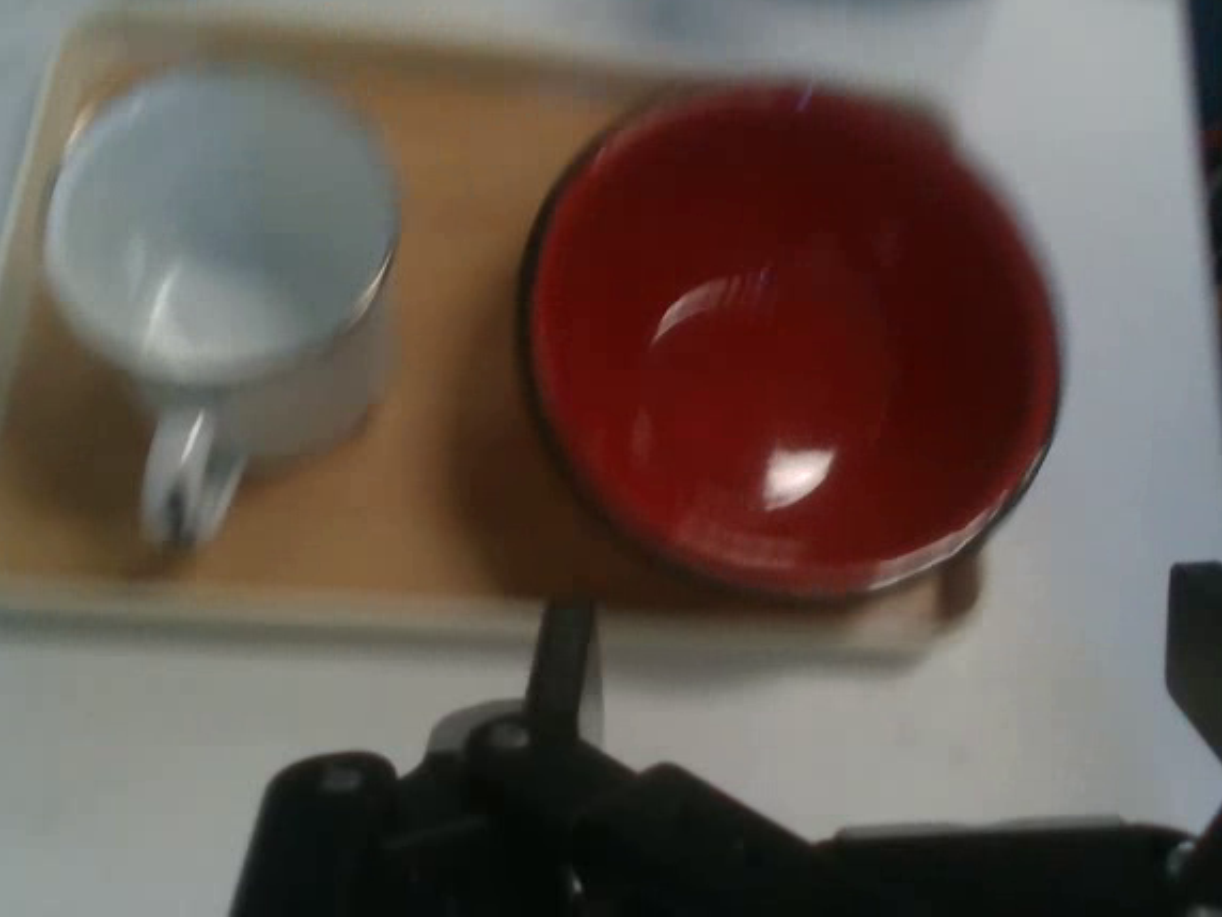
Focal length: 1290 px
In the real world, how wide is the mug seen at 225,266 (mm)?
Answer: Around 79 mm
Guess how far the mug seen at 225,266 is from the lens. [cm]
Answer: Around 35 cm
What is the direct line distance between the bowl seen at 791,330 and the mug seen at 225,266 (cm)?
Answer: Around 17 cm
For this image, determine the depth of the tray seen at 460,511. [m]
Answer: Around 0.39 m
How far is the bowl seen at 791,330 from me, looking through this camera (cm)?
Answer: Around 41 cm
